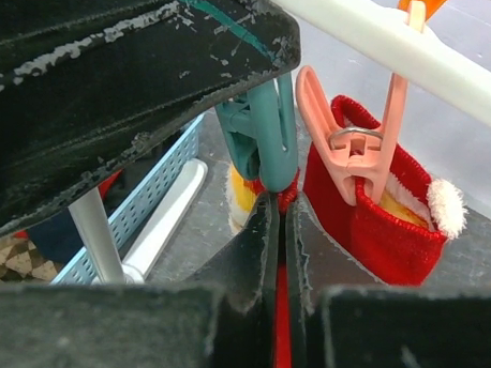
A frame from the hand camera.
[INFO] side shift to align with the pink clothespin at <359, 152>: Right 2.3 cm
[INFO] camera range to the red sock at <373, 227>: 15.1 cm
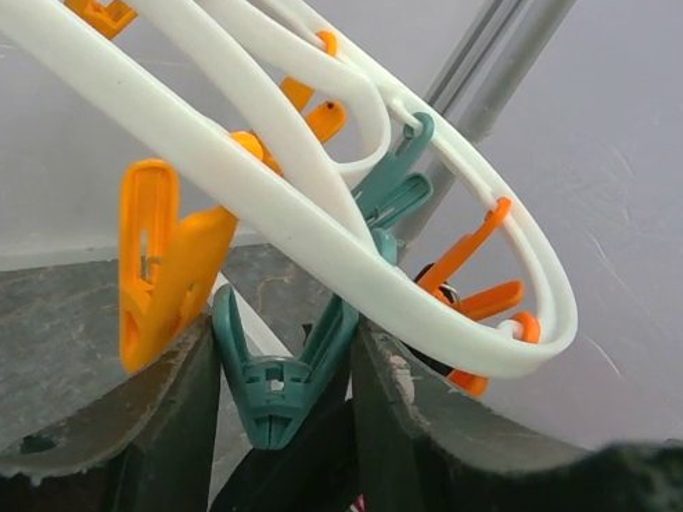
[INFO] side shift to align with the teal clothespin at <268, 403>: Left 0.4 cm
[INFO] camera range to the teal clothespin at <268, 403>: 13.8 cm
